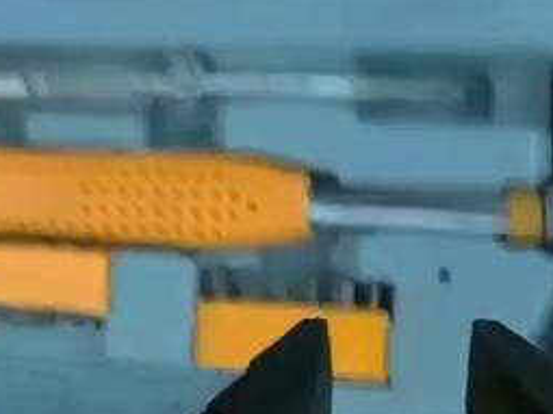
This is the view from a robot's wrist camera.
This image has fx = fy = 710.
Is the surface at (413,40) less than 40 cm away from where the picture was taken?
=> yes
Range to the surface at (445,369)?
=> 16.8 cm
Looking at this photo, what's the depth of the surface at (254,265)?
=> 18.2 cm
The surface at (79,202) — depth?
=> 18.2 cm
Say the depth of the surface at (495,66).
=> 16.6 cm
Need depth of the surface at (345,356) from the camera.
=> 17.1 cm
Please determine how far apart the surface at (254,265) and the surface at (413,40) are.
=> 6.8 cm
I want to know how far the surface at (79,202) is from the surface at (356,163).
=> 6.9 cm
